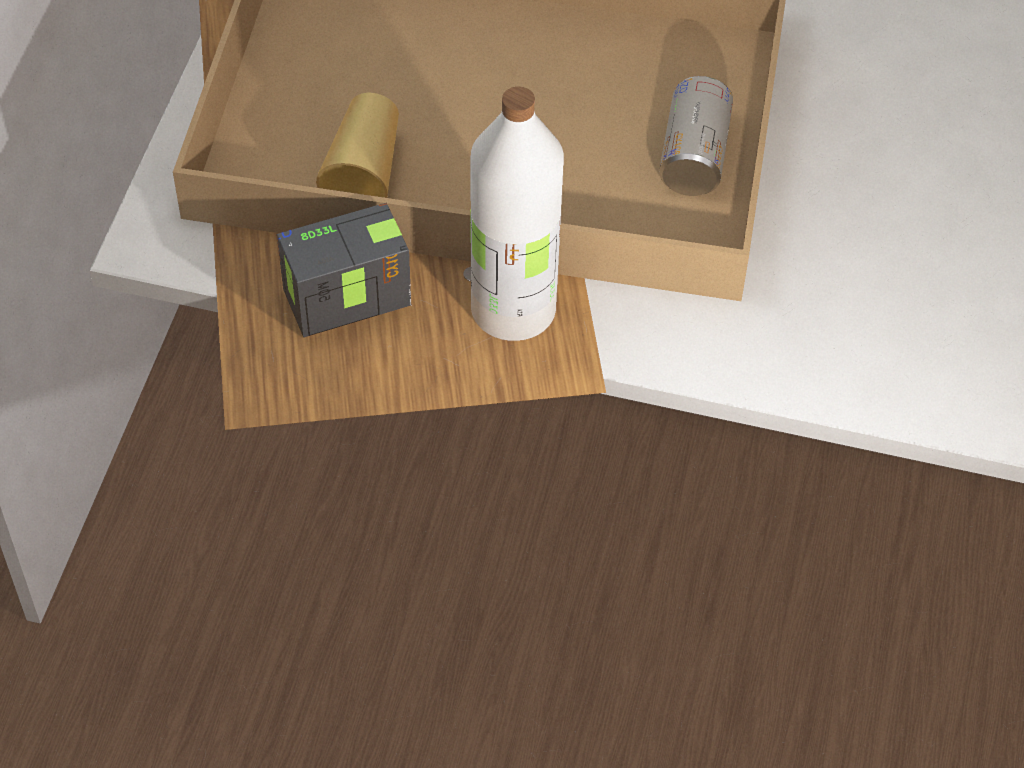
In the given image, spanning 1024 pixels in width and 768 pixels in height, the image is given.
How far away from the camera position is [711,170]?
2220 mm

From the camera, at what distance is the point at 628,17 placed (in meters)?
2.420

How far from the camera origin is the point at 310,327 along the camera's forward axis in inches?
84.21

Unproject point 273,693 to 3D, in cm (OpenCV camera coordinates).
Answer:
(-32.1, 41.7, 283.3)

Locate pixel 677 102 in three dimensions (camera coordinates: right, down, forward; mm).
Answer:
(179, -304, 2270)

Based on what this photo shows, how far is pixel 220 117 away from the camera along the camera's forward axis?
231.4cm

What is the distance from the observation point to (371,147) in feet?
7.233

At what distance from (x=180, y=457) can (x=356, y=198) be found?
3.259 feet

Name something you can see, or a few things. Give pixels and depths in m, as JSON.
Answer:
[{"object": "box", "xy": [345, 269], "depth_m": 2.087}, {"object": "can", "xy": [696, 136], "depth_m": 2.225}]

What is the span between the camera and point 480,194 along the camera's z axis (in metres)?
1.990

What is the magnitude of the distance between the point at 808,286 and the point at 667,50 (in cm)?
36.3

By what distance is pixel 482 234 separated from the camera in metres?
2.034

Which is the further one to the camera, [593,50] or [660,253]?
[593,50]

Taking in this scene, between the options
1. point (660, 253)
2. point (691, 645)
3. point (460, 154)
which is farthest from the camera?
point (691, 645)

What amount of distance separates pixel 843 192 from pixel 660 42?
11.42 inches

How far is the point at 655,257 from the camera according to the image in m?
2.152

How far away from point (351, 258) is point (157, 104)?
0.927 meters

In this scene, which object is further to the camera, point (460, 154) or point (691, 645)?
point (691, 645)
